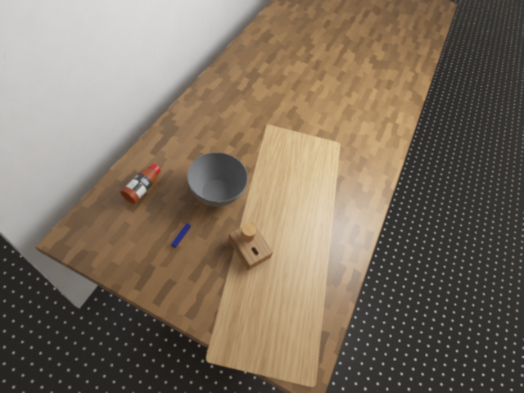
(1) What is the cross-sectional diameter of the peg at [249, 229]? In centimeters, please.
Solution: 3.4 centimeters
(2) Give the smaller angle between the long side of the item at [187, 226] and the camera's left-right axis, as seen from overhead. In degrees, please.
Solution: 63 deg
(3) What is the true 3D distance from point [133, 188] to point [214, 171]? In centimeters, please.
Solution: 21.6 centimeters
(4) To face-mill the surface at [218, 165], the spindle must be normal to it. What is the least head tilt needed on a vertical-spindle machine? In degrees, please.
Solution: 62 deg
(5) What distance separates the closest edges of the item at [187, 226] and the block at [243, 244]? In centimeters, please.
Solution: 9.9 centimeters
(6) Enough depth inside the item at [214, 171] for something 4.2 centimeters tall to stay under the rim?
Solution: yes
